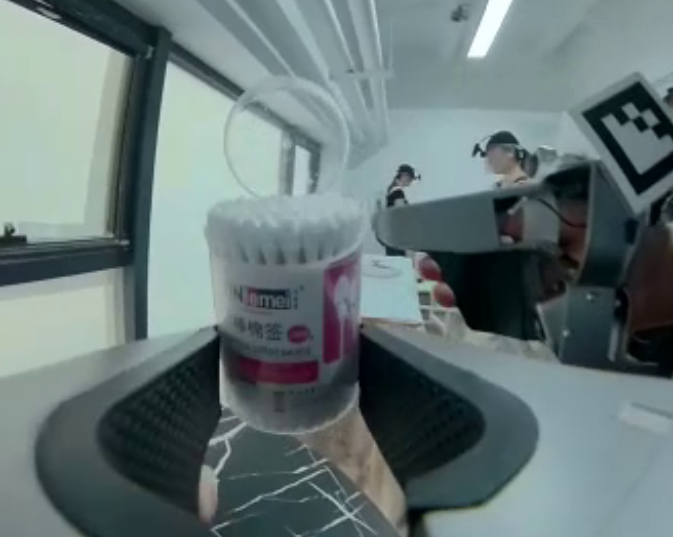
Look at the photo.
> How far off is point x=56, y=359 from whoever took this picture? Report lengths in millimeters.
825
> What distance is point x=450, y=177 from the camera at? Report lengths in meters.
3.98
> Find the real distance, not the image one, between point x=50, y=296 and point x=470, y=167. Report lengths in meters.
4.40
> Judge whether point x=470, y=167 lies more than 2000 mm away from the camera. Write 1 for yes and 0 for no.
1
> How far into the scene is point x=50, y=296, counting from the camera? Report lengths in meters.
0.77
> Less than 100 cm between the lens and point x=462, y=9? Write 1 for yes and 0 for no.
0
